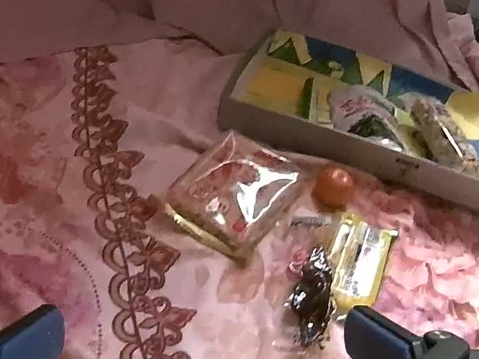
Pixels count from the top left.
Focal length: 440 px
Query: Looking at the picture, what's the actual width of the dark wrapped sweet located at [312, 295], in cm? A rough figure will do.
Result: 3 cm
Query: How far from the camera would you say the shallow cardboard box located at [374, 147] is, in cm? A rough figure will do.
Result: 38 cm
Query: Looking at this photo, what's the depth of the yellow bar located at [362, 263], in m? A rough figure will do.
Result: 0.32 m
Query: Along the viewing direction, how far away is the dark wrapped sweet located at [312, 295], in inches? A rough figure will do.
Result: 11 in
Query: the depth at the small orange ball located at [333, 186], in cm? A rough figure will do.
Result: 36 cm
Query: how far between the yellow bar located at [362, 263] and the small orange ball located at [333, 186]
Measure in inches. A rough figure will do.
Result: 3 in
